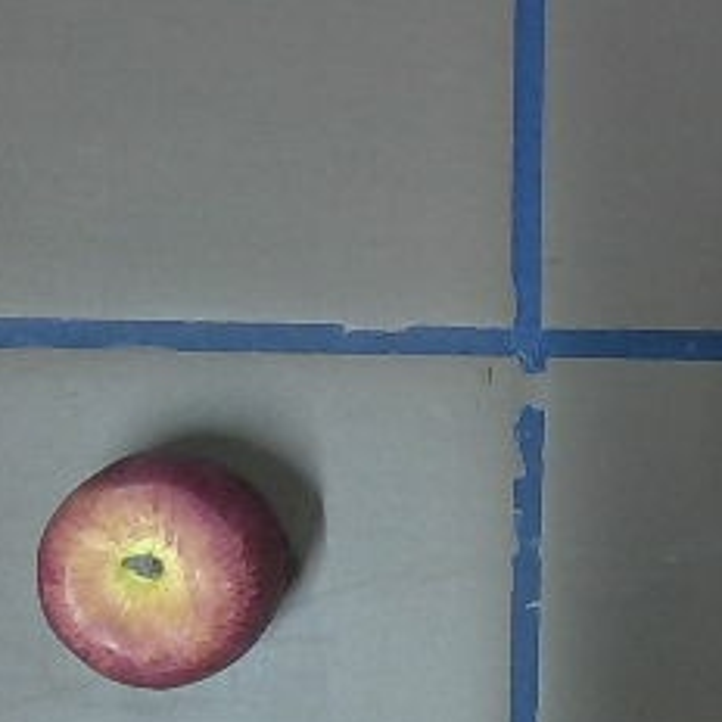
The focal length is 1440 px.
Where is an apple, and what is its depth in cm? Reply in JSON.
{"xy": [163, 564], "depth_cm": 44.0}
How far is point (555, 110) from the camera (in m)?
0.479
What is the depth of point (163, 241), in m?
0.485
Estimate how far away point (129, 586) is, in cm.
44.0
